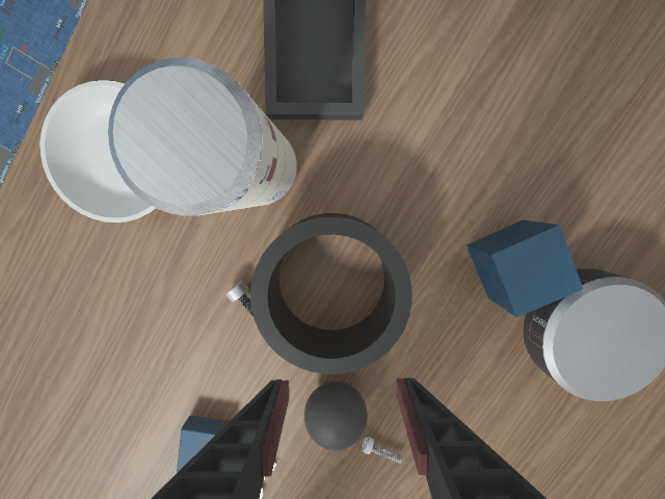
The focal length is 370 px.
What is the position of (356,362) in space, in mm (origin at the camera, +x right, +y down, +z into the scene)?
(15, 69, 228)

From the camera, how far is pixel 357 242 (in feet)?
0.870

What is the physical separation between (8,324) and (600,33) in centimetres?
45.9

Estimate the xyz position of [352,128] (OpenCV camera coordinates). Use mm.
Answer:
(14, -82, 254)

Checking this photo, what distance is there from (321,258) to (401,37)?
156 mm

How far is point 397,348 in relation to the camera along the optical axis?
0.908 ft

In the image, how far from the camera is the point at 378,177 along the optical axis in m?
0.258

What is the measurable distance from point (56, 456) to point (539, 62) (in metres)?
0.455

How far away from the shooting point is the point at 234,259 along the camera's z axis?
26.7 cm

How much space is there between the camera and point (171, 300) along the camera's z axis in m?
0.272

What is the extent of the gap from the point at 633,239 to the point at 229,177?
0.933 feet

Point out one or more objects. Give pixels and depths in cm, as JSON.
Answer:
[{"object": "ball", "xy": [336, 416], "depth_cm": 24.0}, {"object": "block", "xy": [525, 266], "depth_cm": 22.4}, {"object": "tray", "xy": [314, 59], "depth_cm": 24.4}, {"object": "can", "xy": [196, 140], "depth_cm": 12.5}, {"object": "bowl", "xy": [87, 155], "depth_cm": 25.3}, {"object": "bolt", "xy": [240, 294], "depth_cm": 25.6}]

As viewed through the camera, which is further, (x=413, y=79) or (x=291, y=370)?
(x=291, y=370)

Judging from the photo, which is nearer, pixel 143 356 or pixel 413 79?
pixel 413 79

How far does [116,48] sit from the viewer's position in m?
0.246

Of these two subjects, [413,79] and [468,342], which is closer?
[413,79]

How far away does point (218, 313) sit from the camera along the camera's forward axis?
0.896 feet

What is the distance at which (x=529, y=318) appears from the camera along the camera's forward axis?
26.2cm
